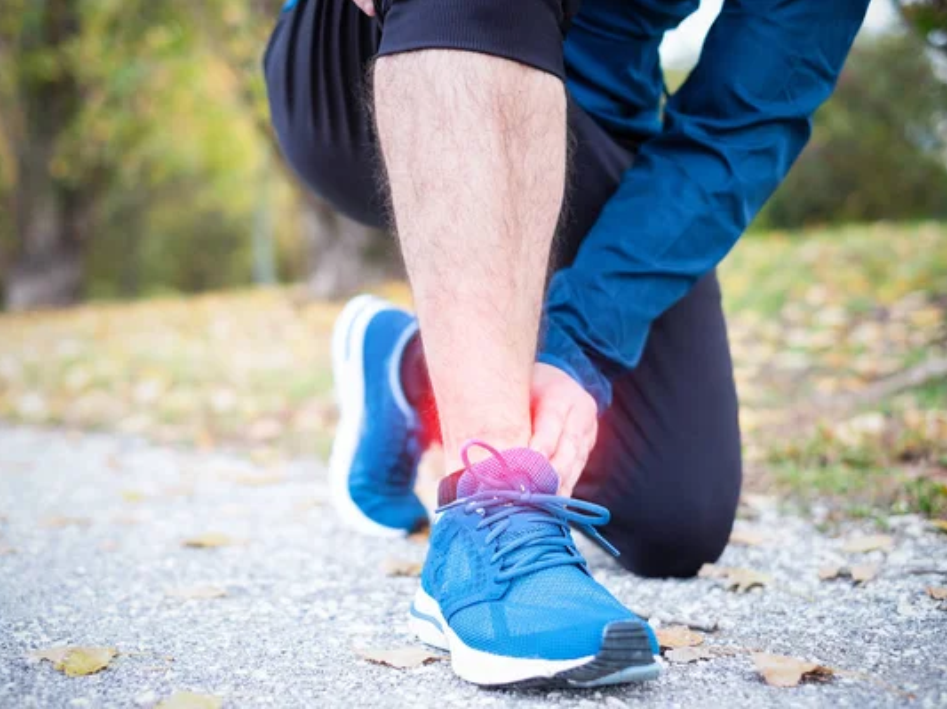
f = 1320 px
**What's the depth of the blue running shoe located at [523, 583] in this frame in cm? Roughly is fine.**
The camera is 87 centimetres from the blue running shoe located at [523, 583].

